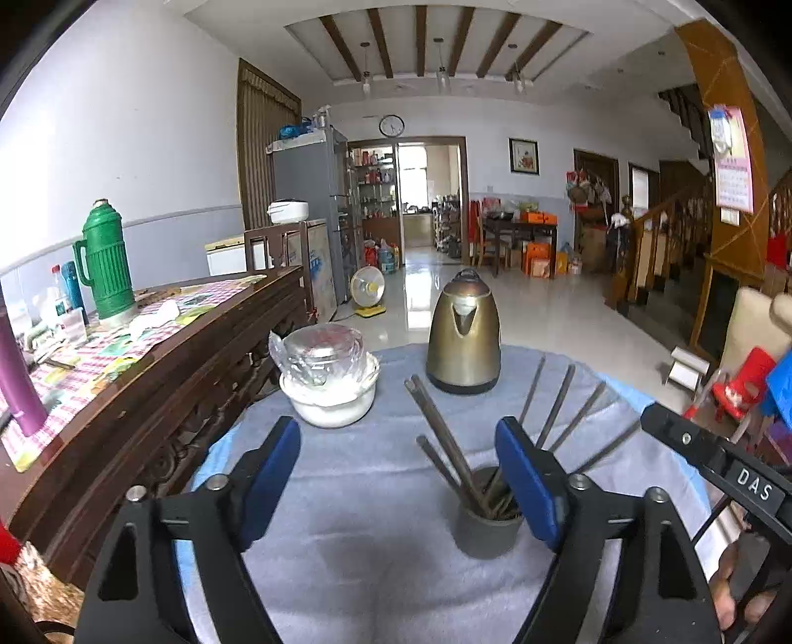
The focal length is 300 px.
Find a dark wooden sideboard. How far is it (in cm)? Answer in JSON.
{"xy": [164, 367], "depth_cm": 36.6}
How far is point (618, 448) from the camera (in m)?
0.393
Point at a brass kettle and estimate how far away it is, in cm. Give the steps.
Pixel: (464, 337)
Endpoints: (463, 268), (463, 394)
Size in the image = 394 - 268 = 126 px
Physical size ≈ 24.5 cm
Depth = focal length * physical size / size in the image = 300 * 24.5 / 126 = 58.3 cm
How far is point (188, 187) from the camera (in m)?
1.416
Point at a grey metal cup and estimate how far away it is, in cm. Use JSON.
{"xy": [488, 528], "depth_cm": 23.9}
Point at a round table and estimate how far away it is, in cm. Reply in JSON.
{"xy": [376, 545], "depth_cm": 31.0}
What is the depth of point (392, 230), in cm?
437.2
